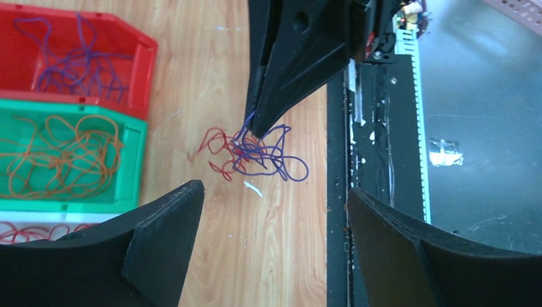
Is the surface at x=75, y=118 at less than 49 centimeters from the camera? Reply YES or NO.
YES

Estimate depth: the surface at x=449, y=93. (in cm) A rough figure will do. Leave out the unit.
48

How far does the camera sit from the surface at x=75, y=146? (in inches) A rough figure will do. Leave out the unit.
15

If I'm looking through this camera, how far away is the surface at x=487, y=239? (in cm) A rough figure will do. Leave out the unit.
43

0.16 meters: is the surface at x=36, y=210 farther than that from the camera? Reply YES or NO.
YES

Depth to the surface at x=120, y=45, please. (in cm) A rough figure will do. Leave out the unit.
39

